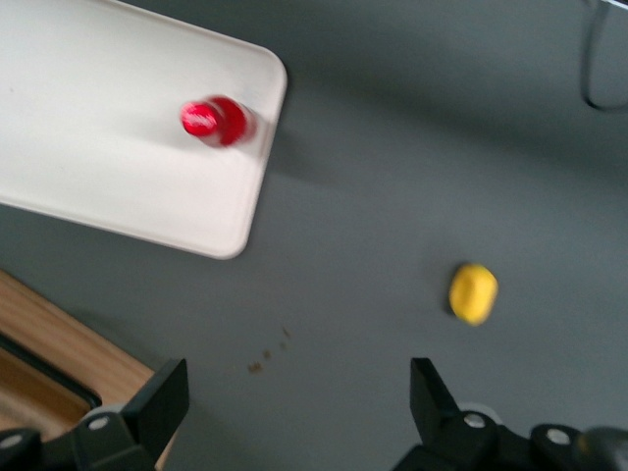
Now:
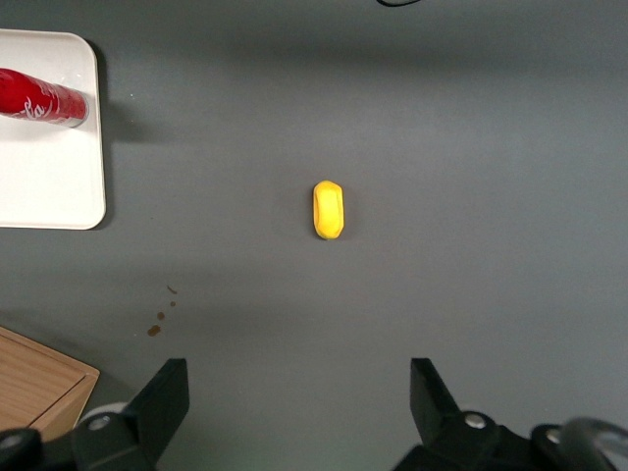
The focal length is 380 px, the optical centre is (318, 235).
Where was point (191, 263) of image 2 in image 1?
[315, 311]
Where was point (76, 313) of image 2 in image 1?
[178, 335]
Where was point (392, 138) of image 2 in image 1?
[548, 236]
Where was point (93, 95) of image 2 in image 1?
[268, 119]
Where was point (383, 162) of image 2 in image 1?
[531, 256]
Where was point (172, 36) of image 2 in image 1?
[369, 79]
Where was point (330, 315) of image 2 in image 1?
hidden
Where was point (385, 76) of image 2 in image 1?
[562, 174]
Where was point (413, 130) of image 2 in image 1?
[569, 233]
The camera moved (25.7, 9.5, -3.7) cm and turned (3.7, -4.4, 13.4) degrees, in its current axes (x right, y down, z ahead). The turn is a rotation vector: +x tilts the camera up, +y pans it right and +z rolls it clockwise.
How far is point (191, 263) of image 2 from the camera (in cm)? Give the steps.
Same point in image 1: (315, 311)
Lens distortion: small
Without the rotation = (315, 311) rotated by (-3.7, 4.4, -13.4) degrees = (365, 332)
Parallax in x = 365 - 191 = 174 px
Pixels from centre = 365 - 318 = 47 px
Depth = (focal length * move right - pixels from centre * move ahead) / parallax = (380 * 25.7 - 47 * (-3.7)) / 174 = (9766 - (-173.9)) / 174 = 9939.9 / 174 = 57.1 cm
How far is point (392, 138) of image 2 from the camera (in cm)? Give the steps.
Same point in image 1: (548, 236)
Lens distortion: small
Without the rotation = (548, 236) rotated by (-3.7, 4.4, -13.4) degrees = (585, 202)
Parallax in x = 585 - 392 = 193 px
Pixels from centre = 585 - 318 = 267 px
Depth = (focal length * move right - pixels from centre * move ahead) / parallax = (380 * 25.7 - 267 * (-3.7)) / 193 = (9766 - (-987.9)) / 193 = 10753.9 / 193 = 55.7 cm
